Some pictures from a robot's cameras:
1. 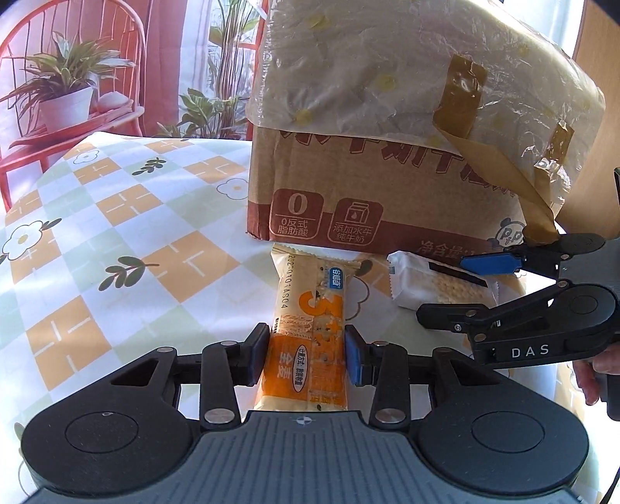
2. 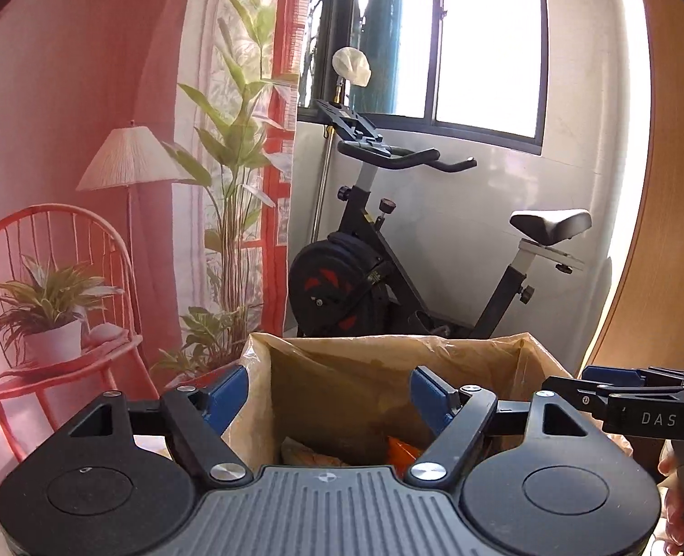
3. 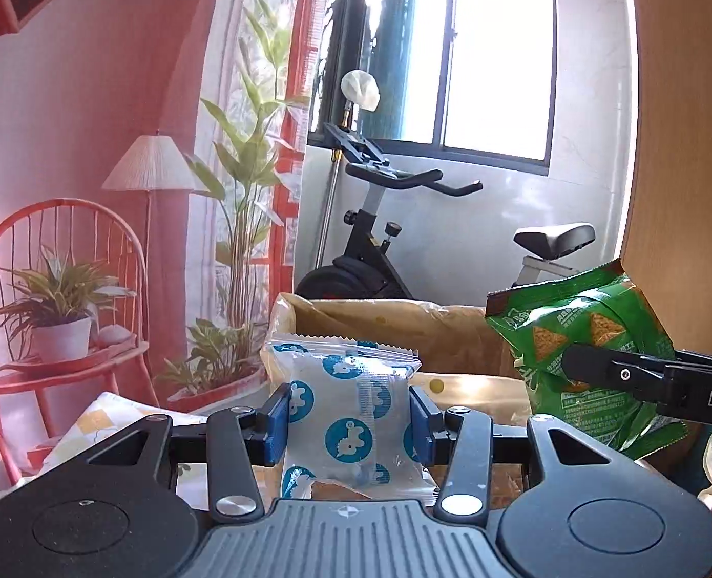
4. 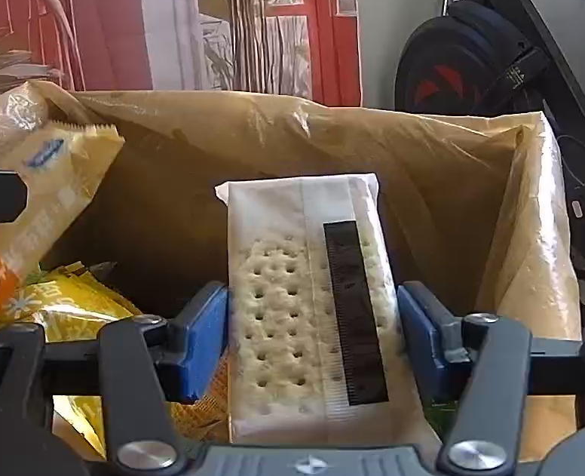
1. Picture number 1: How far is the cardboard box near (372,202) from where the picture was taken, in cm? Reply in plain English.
The cardboard box near (372,202) appears at a camera distance of 19.9 cm.
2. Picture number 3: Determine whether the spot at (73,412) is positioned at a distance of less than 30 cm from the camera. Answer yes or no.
no
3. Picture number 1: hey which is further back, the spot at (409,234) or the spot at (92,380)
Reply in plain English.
Between the spot at (409,234) and the spot at (92,380), the more distant from the lens is the spot at (409,234).
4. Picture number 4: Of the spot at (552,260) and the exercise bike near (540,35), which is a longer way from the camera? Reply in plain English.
Out of the spot at (552,260) and the exercise bike near (540,35), the one further from the camera is the exercise bike near (540,35).
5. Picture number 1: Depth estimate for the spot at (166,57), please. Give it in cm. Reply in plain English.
The distance from the camera to the spot at (166,57) is 54.6 cm.
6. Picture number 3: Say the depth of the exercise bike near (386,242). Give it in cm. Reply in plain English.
By my estimate, the exercise bike near (386,242) is 127.1 cm from the camera.
